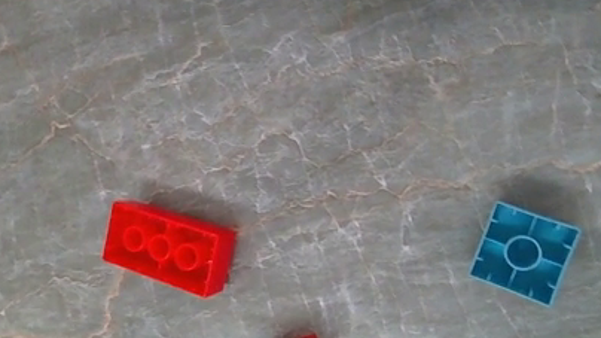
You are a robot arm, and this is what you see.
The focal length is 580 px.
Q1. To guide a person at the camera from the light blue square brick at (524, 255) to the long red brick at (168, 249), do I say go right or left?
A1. Left.

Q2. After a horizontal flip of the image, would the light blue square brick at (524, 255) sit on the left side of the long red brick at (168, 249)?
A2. Yes.

